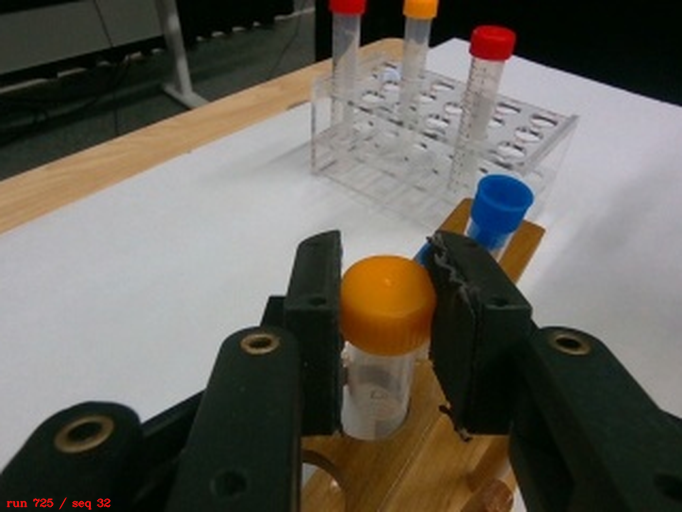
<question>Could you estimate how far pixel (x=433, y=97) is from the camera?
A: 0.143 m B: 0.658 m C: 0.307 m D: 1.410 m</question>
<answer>C</answer>
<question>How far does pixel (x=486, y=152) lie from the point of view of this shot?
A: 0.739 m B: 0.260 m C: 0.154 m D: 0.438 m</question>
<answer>B</answer>
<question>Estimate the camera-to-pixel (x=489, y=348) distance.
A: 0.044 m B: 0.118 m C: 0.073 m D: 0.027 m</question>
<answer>C</answer>
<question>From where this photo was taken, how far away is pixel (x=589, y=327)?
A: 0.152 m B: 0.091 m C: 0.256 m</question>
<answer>C</answer>
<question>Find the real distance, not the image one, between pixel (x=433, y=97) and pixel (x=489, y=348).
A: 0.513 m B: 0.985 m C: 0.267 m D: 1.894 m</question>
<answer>C</answer>
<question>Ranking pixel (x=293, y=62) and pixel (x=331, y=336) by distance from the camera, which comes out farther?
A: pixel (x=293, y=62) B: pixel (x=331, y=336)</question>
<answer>A</answer>
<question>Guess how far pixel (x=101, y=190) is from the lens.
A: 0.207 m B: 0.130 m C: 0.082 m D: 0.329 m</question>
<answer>D</answer>
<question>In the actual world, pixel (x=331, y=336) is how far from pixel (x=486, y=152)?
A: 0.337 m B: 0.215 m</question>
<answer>B</answer>
